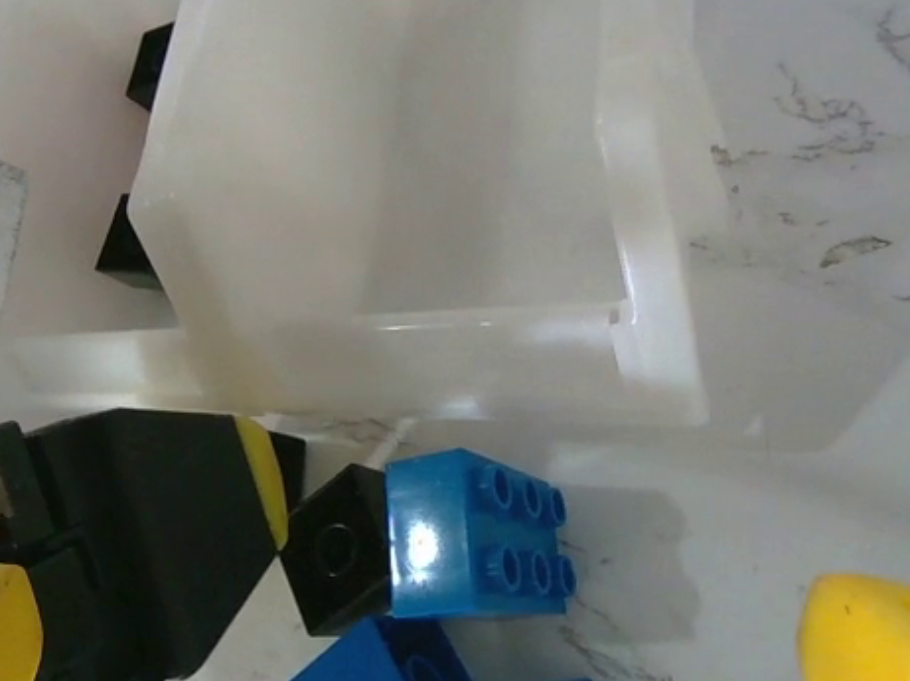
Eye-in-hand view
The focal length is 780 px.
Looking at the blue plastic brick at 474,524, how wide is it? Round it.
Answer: Probably around 3 cm.
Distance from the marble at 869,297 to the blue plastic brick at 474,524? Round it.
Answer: Looks like 10 cm.
